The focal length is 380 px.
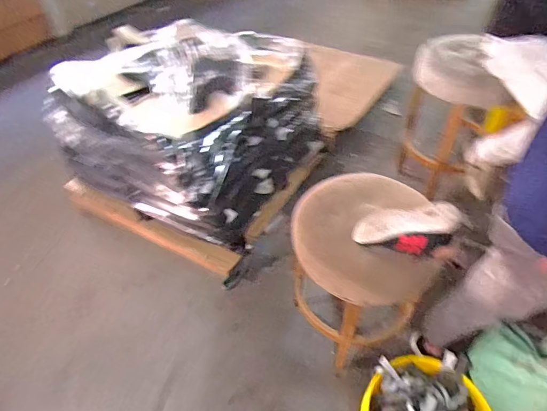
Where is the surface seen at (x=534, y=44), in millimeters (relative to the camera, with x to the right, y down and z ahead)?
(924, -568, 1345)

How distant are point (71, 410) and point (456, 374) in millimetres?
1297

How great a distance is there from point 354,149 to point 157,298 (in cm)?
151.4

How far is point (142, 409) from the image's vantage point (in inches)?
54.32

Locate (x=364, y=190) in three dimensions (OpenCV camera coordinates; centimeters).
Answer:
(29.4, -4.9, 123.4)

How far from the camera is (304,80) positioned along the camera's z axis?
1742 millimetres

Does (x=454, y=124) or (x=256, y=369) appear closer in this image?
(x=256, y=369)

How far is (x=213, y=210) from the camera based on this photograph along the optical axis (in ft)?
4.848

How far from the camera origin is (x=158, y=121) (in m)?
1.341

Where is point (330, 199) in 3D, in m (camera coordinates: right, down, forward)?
(0.179, -0.018, 1.186)

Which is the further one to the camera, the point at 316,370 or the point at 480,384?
the point at 316,370

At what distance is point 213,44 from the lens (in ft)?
5.734

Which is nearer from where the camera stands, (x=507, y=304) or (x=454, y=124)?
(x=507, y=304)

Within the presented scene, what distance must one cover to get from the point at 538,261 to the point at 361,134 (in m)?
1.808

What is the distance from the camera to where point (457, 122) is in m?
1.779

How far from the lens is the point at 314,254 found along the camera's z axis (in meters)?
1.114

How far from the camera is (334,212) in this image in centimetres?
118.0

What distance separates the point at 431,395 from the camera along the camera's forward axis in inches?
39.38

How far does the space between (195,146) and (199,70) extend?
1.116 feet

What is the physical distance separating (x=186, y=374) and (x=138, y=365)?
0.687ft

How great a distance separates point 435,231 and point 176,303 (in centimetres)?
118.7

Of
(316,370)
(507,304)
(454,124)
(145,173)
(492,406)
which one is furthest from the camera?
(454,124)

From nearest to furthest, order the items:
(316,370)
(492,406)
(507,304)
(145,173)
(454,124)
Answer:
(507,304) → (492,406) → (316,370) → (145,173) → (454,124)
